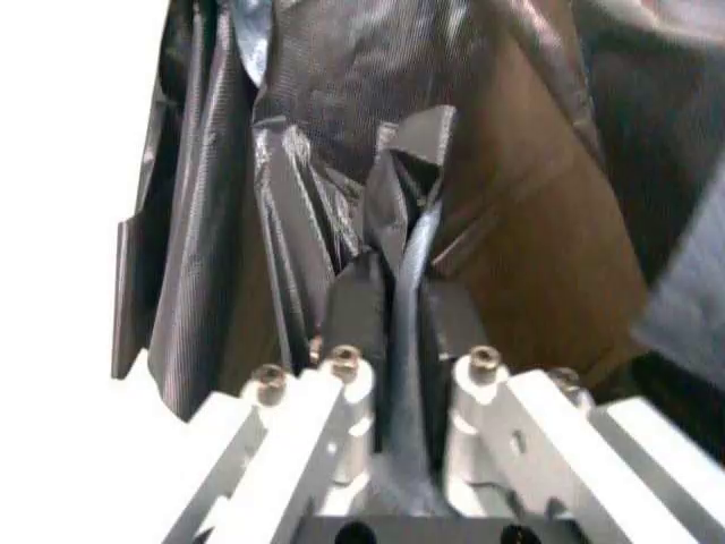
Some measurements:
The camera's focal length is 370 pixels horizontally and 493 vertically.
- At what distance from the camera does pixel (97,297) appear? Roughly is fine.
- 18cm
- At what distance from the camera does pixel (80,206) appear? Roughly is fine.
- 16cm
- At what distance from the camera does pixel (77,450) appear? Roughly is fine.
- 21cm
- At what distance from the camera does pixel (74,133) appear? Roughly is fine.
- 15cm
